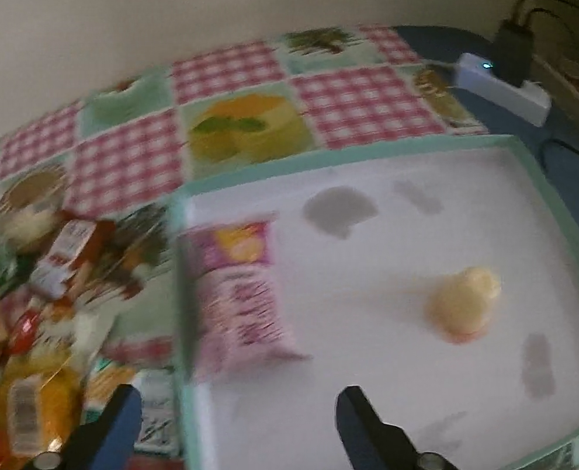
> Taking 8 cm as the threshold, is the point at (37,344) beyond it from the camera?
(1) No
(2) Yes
(2) Yes
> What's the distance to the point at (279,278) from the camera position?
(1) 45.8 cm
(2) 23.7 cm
(2) 23.7 cm
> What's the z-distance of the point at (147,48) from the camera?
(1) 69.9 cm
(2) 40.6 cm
(2) 40.6 cm
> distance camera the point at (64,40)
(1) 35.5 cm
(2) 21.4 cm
(1) 35.5 cm
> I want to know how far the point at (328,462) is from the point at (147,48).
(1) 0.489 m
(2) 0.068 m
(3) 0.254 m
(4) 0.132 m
(1) 0.489 m
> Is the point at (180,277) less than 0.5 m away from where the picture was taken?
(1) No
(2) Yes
(2) Yes
